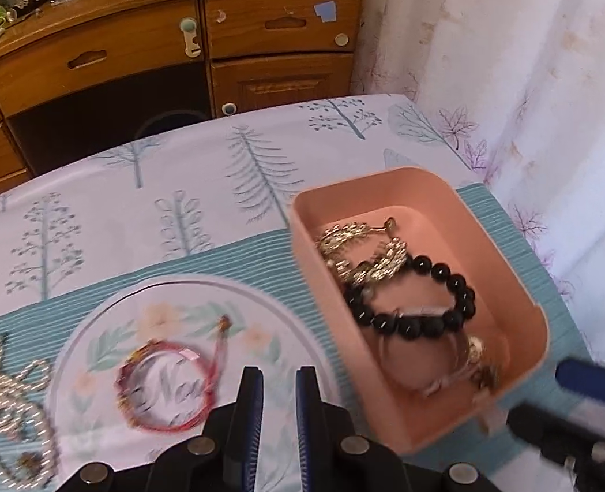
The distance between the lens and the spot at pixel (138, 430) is 7.2 in.
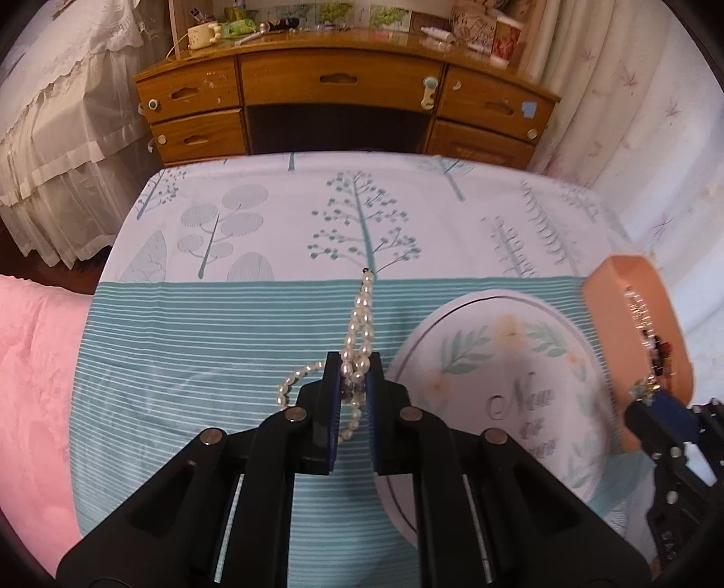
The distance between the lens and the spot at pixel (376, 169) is 10.4 in.
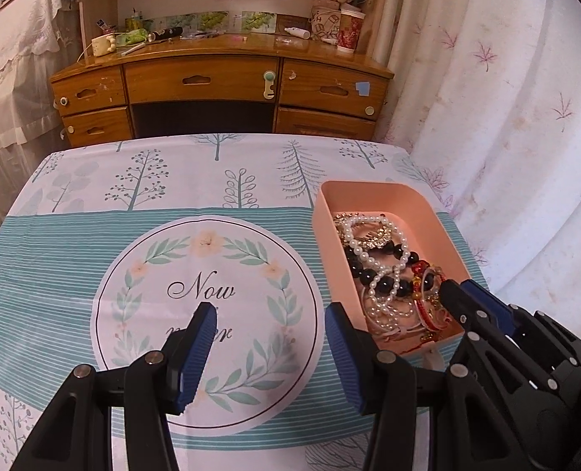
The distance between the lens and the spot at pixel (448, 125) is 18.3 in.
